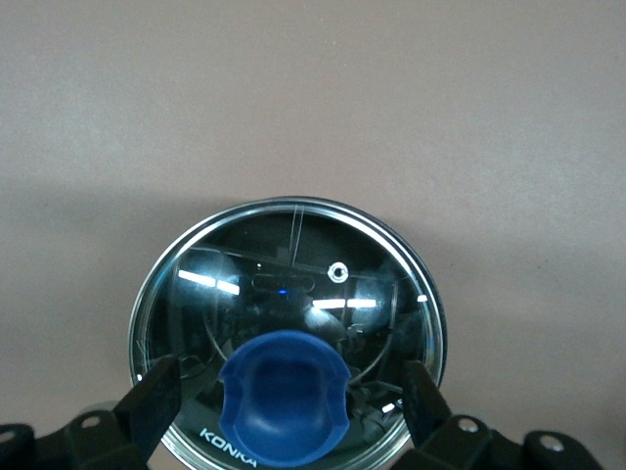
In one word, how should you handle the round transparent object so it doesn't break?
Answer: Gently
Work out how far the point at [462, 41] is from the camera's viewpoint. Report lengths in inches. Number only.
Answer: 10.6
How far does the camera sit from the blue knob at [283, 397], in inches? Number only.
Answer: 6.6
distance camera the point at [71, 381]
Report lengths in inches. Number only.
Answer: 11.7
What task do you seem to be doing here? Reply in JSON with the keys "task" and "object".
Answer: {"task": "gripping or placing a lid", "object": "round glass lid"}
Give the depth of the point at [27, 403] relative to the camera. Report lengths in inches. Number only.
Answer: 11.8
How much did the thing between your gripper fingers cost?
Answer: Can't tell from the photo.
